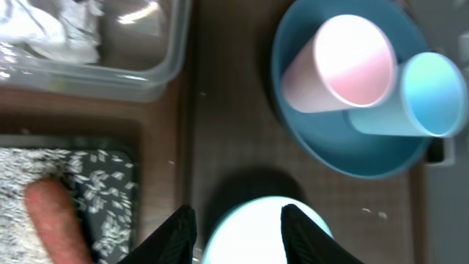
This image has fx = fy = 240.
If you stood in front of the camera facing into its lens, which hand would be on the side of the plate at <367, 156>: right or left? left
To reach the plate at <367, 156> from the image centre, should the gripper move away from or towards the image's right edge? towards
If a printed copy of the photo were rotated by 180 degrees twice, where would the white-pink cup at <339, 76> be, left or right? right
